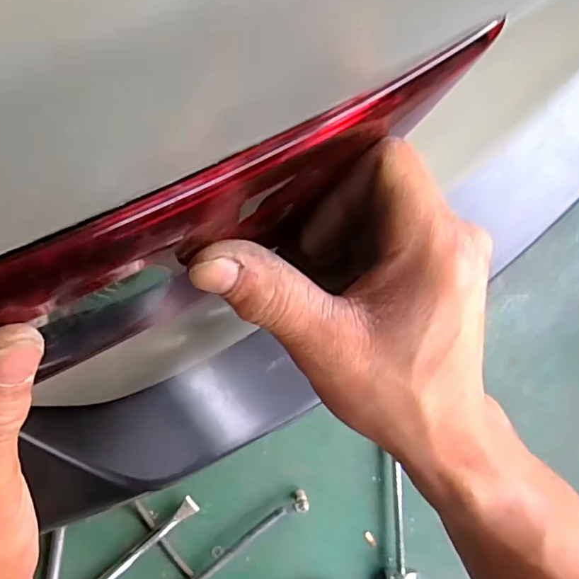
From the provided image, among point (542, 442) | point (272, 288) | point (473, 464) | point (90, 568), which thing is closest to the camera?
point (272, 288)

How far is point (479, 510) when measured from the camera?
214 millimetres

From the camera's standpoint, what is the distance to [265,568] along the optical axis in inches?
39.25

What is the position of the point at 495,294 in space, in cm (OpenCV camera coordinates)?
(47.0, 2.6, 131.1)

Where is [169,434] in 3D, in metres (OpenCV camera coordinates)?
(-0.078, 0.095, 0.324)

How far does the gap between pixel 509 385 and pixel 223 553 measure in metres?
0.73

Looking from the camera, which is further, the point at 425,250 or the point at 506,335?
the point at 506,335

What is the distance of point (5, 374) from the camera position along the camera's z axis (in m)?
0.14

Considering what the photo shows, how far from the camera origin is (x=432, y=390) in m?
0.20

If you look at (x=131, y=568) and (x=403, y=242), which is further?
(x=131, y=568)

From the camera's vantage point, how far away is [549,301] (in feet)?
4.33

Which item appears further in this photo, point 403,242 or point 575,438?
point 575,438

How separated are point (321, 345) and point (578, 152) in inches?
17.78

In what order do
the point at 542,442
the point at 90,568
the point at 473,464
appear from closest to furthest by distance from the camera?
the point at 473,464
the point at 90,568
the point at 542,442

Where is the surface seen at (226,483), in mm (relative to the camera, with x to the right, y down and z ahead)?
(-127, 391, 1002)

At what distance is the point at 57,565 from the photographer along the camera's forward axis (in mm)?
897

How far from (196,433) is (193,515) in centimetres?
73.8

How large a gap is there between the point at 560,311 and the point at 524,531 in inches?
48.04

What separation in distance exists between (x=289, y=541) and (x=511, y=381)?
24.17 inches

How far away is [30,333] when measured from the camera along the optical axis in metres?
0.14

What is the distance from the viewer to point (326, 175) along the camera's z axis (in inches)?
8.39

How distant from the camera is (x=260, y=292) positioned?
186 mm

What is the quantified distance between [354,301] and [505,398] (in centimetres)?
113.8
